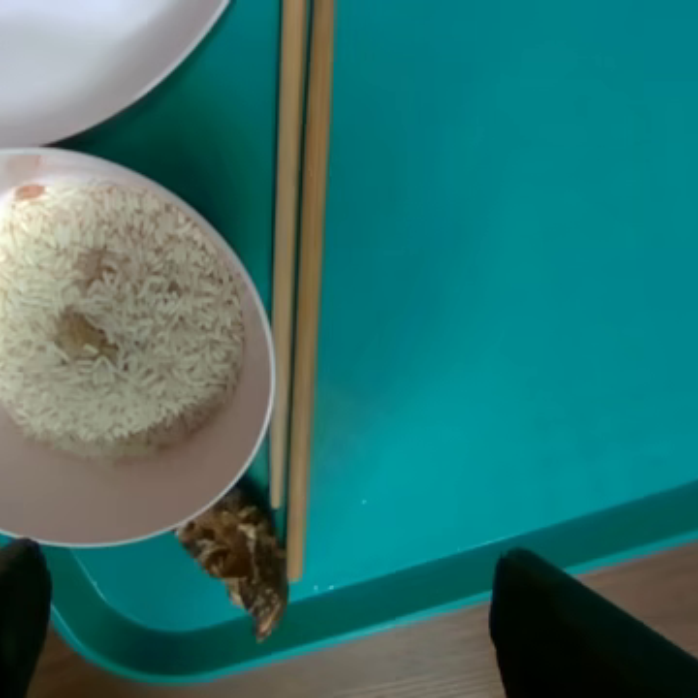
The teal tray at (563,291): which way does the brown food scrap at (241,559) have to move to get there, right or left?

right

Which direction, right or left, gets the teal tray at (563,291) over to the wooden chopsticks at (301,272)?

left

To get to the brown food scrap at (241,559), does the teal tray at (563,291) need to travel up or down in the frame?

down

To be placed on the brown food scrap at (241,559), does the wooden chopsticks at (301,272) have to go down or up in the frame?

down

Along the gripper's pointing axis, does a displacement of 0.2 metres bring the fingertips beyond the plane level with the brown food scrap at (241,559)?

yes

